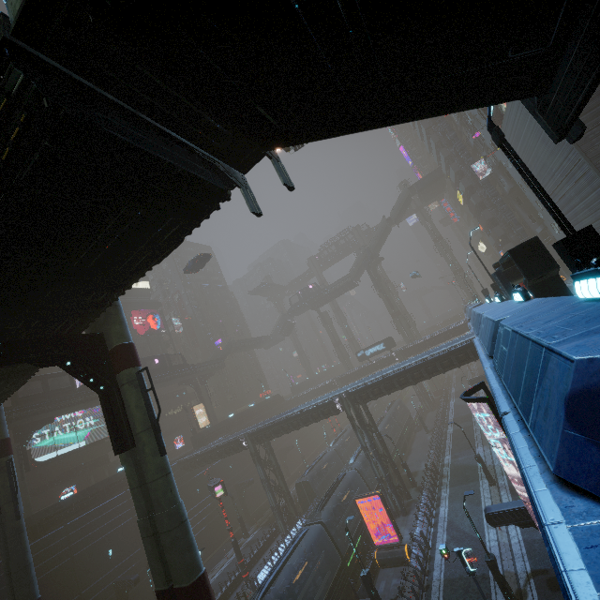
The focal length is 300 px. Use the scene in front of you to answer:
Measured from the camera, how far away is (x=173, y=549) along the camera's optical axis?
10.7m

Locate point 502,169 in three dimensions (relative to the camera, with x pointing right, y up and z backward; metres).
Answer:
(26.24, 16.91, -38.78)

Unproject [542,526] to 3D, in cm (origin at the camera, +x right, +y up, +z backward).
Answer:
(310, -290, -384)

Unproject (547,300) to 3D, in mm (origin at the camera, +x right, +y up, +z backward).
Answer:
(5465, -10, -6637)

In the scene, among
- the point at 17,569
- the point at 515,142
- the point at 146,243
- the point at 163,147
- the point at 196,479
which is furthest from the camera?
the point at 196,479

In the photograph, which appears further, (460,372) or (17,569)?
(460,372)

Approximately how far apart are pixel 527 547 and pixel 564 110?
24.6m

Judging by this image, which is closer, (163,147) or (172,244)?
(163,147)

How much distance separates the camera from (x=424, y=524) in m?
24.1

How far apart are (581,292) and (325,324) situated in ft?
228

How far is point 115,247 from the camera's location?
27.3 ft

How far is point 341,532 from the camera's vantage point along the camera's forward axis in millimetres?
25656

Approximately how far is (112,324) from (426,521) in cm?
2753

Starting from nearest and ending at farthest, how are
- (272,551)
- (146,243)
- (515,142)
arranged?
1. (146,243)
2. (515,142)
3. (272,551)

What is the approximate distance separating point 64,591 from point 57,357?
102 feet

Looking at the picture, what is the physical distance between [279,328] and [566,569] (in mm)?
71161

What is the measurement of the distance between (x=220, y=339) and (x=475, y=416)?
54856 mm

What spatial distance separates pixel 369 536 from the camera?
22.9 meters

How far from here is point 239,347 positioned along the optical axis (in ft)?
207

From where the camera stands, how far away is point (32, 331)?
1043cm

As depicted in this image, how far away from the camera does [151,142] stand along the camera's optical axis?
635 centimetres

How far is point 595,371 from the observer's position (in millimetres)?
2131

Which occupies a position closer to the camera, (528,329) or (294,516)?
(528,329)
